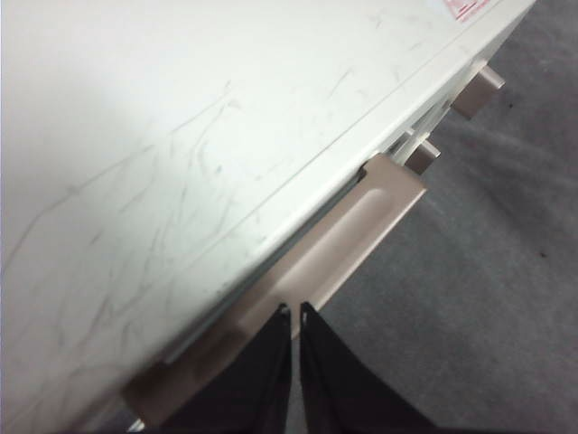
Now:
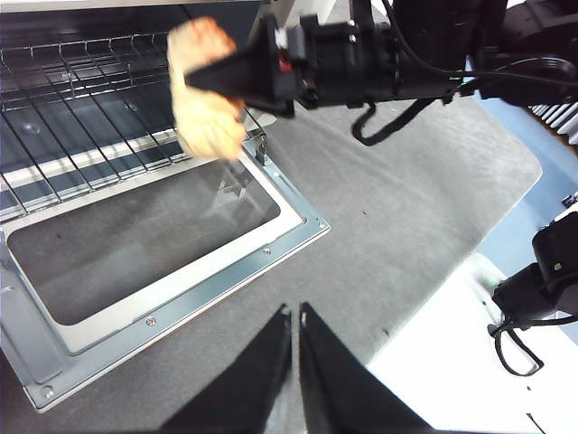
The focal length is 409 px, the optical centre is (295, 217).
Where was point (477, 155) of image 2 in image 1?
out of view
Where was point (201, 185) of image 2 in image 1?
hidden
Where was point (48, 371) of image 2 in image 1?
out of view
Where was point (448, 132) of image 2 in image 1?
out of view
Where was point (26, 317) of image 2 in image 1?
out of view
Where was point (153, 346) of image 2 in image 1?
out of view
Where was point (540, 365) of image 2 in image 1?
out of view
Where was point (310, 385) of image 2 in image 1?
on the gripper
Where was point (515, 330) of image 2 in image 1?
out of view
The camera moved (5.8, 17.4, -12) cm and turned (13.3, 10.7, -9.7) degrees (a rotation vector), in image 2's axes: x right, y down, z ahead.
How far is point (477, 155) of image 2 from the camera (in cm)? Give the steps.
Match in image 1: out of view, so can't triangulate
Depth by eye: about 75.9 cm
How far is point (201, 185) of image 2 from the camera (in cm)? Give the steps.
Match in image 1: hidden, so can't triangulate
Depth by eye: about 45.4 cm
